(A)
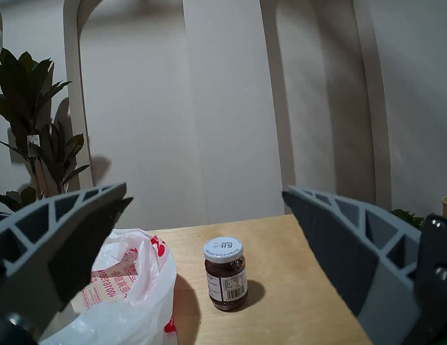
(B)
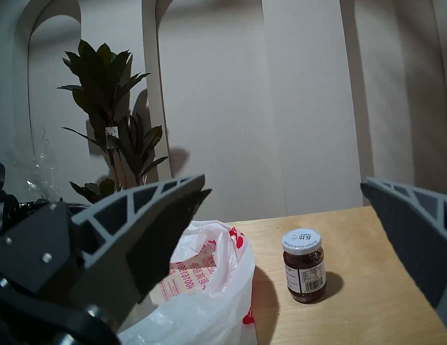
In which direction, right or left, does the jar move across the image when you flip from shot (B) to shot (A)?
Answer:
Left.
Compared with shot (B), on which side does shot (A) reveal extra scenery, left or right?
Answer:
Right.
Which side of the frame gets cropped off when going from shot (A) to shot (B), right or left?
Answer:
Right.
